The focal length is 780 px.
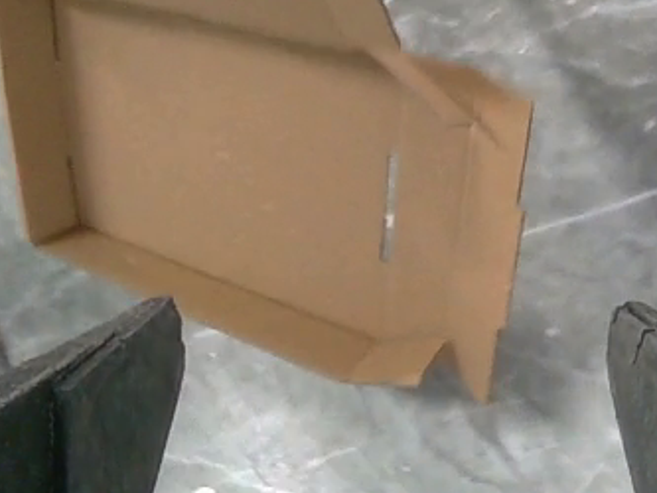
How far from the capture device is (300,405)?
37.5 centimetres

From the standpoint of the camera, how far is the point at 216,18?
29.0 cm

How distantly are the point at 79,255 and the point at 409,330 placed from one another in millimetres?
184

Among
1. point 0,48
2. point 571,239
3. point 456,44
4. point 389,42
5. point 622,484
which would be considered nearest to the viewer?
point 389,42

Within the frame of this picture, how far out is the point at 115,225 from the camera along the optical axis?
1.371 ft

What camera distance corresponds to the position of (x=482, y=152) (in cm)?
26.9

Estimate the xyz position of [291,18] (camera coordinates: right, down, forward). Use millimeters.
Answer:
(-12, -77, 264)

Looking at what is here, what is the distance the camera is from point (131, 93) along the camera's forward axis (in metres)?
0.38

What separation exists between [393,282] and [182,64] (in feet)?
0.44

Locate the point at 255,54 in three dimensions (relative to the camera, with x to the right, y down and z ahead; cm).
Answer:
(-2.9, -7.9, 32.1)

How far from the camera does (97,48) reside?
1.234ft

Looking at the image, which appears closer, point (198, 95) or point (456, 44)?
point (198, 95)

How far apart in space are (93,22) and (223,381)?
7.17 inches

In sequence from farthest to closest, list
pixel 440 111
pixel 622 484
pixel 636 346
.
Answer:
1. pixel 622 484
2. pixel 440 111
3. pixel 636 346

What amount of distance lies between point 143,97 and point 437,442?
0.678ft

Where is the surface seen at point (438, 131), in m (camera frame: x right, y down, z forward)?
(0.041, -0.042, 0.281)

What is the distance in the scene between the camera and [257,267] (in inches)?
14.39

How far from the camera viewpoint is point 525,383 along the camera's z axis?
331 millimetres

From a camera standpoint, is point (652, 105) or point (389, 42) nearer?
point (389, 42)

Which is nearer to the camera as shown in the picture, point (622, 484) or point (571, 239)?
point (622, 484)

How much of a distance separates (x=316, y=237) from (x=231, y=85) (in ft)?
0.24

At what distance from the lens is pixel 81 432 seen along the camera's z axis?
0.11 meters

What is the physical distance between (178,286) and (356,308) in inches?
3.67
